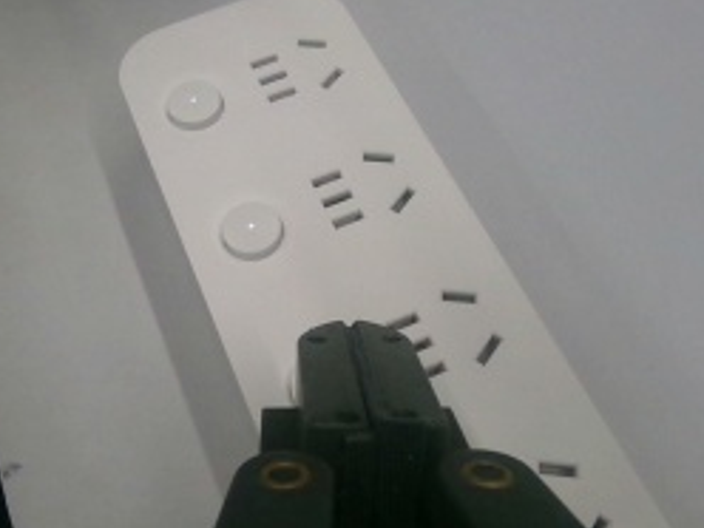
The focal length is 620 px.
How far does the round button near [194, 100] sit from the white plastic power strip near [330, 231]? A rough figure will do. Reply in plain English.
From the white plastic power strip near [330, 231] to the round button near [194, 100] it is 5 centimeters.

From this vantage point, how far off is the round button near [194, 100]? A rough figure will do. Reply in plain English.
Judging by eye, the round button near [194, 100] is 16 centimeters from the camera.

